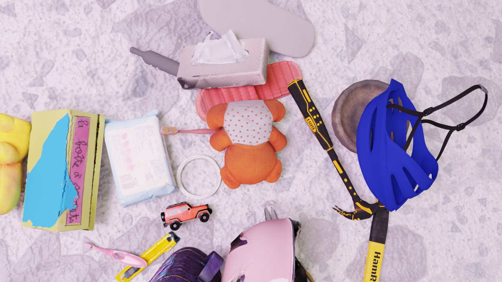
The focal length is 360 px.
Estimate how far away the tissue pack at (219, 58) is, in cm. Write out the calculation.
Edge pixels: (179, 62), (268, 57)
Physical span across the view: about 17.9 cm
Span in pixels = sqrt((268 - 179)^2 + (62 - 57)^2) = 89 px
Distance = focal length * physical span / span in pixels = 360 * 17.9 / 89 = 72.4 cm
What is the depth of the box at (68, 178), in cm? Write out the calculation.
Edge pixels: (69, 109), (57, 232)
Physical span across the view: about 23.2 cm
Span in pixels = sqrt((69 - 57)^2 + (232 - 109)^2) = 124 px
Distance = focal length * physical span / span in pixels = 360 * 23.2 / 124 = 67.4 cm
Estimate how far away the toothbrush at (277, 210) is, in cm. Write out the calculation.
Edge pixels: (265, 215), (290, 215)
Physical span across the view: about 4.7 cm
Span in pixels = 290 - 265 = 25 px
Distance = focal length * physical span / span in pixels = 360 * 4.7 / 25 = 67.7 cm
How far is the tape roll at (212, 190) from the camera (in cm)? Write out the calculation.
Edge pixels: (176, 179), (221, 179)
Physical span across the view: about 9.5 cm
Span in pixels = 221 - 176 = 45 px
Distance = focal length * physical span / span in pixels = 360 * 9.5 / 45 = 76.0 cm
